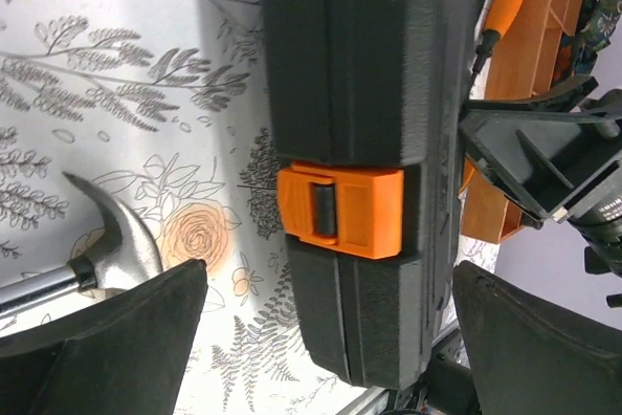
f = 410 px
Operator: If a horizontal line swept down the image from its top edge, which would it touch first, the screwdriver near (508, 0) or the hammer near (124, 259)?
A: the screwdriver
B: the hammer
Robot: A
Operator: If the screwdriver near (508, 0) is the target, which direction of camera turn would worsen the aim, right or left?
A: left
B: right
Robot: A
Operator: Of two statements, 'the hammer near (124, 259) is left of the centre' and 'the hammer near (124, 259) is right of the centre', which is false, the second or the first?
A: the second
B: the first
Robot: A
Operator: The arm must reach the orange latch near (346, 210), starting from the hammer near (124, 259); which direction across the image is that, right or left?
A: left
B: right
Robot: B
Operator: If you subtract the horizontal image position of the screwdriver near (508, 0) from that of the orange latch near (346, 210), measured from the left edge, is the result positive?
A: yes
B: no
Robot: B
